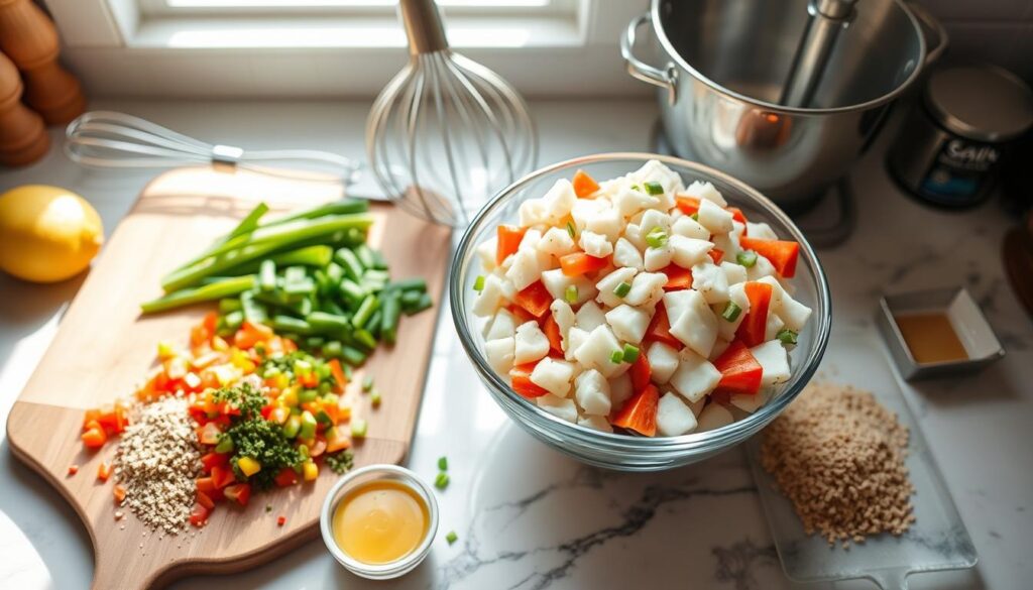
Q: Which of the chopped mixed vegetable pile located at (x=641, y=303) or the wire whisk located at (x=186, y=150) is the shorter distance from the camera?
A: chopped mixed vegetable pile
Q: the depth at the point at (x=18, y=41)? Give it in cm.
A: 83
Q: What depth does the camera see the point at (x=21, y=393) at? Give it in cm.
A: 74
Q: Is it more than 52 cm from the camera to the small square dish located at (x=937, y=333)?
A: yep
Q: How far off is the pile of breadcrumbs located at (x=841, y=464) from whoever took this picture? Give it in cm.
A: 70
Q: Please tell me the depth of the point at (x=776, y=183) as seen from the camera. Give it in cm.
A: 79
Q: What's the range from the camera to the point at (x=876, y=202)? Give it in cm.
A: 88
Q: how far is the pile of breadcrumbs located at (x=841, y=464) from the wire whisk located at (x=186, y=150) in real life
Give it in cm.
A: 56
